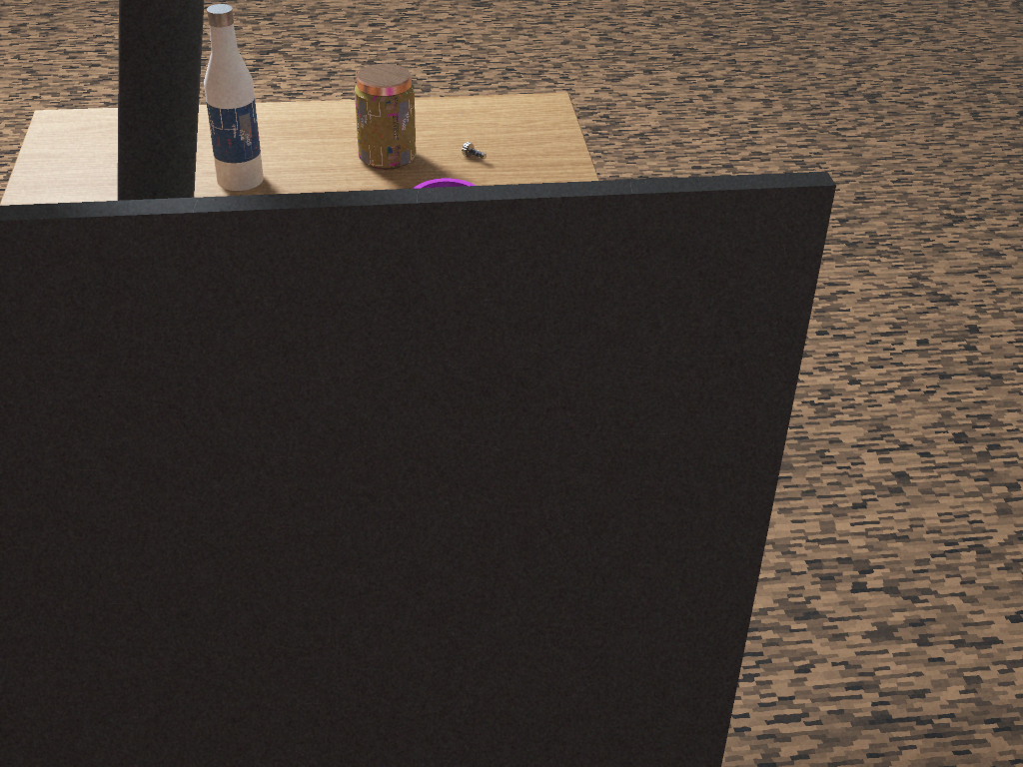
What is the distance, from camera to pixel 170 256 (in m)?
0.865

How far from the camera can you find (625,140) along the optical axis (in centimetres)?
366.4

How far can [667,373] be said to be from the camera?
0.978 m

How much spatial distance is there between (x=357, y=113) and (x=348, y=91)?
2260 millimetres

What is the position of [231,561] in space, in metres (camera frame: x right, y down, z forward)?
(-0.226, 0.144, 1.044)

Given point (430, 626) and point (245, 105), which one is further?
point (245, 105)

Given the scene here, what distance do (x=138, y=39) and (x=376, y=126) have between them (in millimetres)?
628

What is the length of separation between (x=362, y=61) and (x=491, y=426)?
325.9 cm

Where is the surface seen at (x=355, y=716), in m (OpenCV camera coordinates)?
(-0.142, 0.304, 1.181)

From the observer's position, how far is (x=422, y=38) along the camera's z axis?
419.5 centimetres

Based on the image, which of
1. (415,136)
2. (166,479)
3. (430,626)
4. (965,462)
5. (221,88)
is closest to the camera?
(166,479)

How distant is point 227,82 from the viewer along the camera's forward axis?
1.585 metres

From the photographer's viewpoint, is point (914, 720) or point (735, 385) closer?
point (735, 385)

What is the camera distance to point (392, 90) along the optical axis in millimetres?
1655

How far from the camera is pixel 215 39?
61.58 inches

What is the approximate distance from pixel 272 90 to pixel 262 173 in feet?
7.530

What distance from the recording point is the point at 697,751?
1278mm
